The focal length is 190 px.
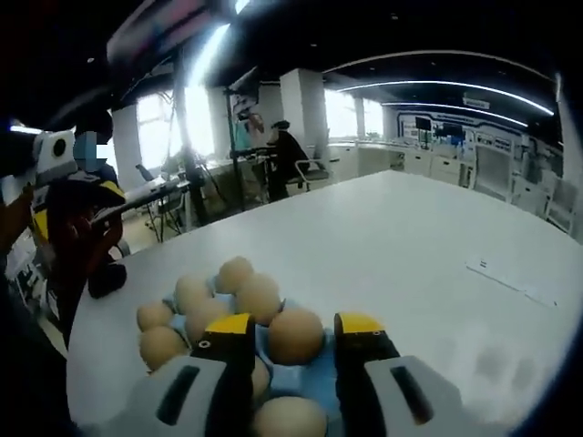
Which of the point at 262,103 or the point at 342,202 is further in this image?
the point at 262,103

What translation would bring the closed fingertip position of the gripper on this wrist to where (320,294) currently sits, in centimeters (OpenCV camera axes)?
(1.8, 2.3, 7.7)

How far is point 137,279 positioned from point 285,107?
4548mm

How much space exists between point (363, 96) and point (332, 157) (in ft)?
10.84

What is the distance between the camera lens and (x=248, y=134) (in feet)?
4.79

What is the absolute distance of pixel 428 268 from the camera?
0.21 m

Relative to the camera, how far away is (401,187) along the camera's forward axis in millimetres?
569

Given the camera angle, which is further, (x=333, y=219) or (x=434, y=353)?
(x=333, y=219)

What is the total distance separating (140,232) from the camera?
234.5cm

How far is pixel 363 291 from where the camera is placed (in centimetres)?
19.9

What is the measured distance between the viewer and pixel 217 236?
35.9 centimetres

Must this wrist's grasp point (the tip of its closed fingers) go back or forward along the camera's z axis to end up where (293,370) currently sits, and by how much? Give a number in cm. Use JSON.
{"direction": "back", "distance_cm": 3.1}

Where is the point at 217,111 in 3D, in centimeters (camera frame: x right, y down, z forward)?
(-175.3, -259.1, 357.0)

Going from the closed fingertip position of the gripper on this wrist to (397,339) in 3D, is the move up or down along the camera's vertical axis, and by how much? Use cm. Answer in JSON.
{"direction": "down", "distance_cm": 5.0}

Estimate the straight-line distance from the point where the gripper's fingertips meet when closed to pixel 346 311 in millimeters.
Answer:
73

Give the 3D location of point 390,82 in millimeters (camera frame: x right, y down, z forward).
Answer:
(2511, -3733, 3509)

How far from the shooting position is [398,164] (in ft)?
9.84

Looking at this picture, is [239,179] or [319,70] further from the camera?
[319,70]

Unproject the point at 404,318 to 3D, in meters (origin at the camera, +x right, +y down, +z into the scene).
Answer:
(0.112, 0.094, 0.154)

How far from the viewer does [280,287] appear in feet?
0.72

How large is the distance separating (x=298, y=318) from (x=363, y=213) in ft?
1.06

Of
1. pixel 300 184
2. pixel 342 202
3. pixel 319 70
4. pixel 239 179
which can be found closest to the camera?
pixel 342 202

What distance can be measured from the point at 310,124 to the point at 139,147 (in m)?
3.77

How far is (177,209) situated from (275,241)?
1854 millimetres

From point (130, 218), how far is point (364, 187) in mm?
4580

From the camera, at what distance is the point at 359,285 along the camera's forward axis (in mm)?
210

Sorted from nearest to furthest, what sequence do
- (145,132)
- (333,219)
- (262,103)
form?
(333,219) → (145,132) → (262,103)
